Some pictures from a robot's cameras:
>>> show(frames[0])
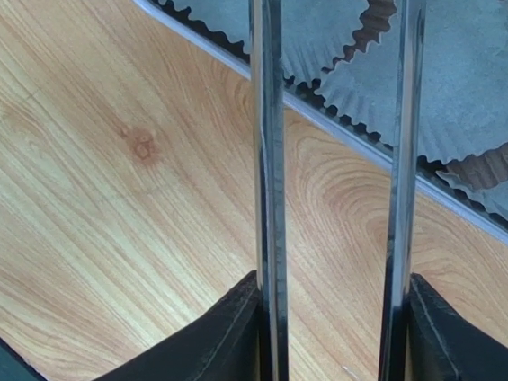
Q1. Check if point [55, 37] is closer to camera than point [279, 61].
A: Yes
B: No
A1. B

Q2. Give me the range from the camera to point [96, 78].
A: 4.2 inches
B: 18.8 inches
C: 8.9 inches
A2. C

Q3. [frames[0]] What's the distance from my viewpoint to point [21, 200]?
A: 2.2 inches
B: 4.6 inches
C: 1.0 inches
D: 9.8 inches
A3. D

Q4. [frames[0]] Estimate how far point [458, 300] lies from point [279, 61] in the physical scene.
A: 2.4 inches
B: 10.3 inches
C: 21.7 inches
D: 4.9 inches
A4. D

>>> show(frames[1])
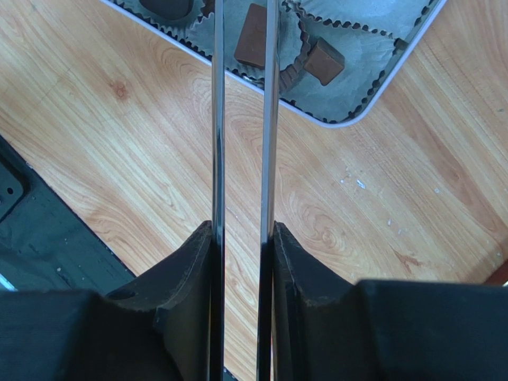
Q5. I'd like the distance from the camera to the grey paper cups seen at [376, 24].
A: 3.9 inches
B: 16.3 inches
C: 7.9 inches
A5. C

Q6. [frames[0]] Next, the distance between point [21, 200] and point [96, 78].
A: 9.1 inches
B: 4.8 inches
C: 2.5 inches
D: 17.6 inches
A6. C

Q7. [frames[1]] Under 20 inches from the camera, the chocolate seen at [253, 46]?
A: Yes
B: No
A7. A

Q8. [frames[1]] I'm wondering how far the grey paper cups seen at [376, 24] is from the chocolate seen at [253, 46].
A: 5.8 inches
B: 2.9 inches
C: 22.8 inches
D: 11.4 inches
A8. B

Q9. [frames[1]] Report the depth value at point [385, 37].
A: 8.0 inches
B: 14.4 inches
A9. A

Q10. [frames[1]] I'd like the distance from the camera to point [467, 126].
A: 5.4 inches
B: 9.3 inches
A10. B

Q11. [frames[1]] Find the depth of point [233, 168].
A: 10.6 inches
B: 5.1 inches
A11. A

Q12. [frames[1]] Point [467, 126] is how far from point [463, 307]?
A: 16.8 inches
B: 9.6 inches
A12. B

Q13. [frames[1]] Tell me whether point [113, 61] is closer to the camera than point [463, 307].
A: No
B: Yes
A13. A

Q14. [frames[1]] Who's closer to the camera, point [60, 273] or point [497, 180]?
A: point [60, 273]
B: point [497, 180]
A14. B

